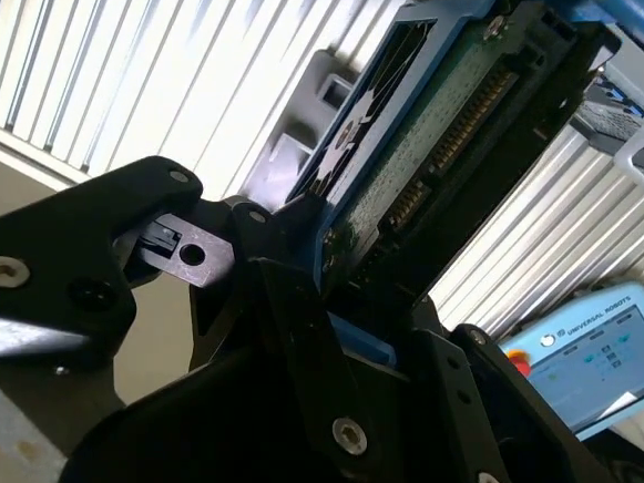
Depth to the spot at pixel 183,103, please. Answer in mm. 445 millimetres
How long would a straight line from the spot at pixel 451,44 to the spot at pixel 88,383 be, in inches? 4.7 inches
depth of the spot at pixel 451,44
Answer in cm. 12.4 centimetres
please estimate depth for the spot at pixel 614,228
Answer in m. 0.495 metres
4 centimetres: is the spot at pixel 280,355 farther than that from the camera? yes
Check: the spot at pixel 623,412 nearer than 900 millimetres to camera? yes
